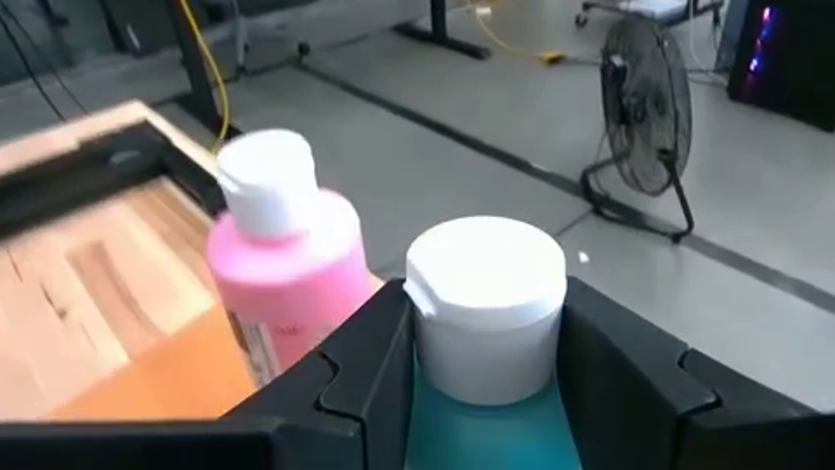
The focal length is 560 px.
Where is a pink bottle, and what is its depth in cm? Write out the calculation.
Pixel: (289, 264)
Opposite edges: (214, 276), (358, 218)
Size in pixels = √((358 − 214)² + (276 − 218)²) = 155 px
Actual size ≈ 4.7 cm
Depth = focal length × actual size ÷ size in pixels = 560 × 4.7 ÷ 155 = 17.0 cm
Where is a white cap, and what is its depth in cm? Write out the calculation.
Pixel: (264, 163)
Opposite edges: (257, 133), (280, 238)
Size in pixels = √((280 − 257)² + (238 − 133)²) = 107 px
Actual size ≈ 3.4 cm
Depth = focal length × actual size ÷ size in pixels = 560 × 3.4 ÷ 107 = 17.8 cm
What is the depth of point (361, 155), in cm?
217.0
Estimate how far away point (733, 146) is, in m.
2.098
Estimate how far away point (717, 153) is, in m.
2.057
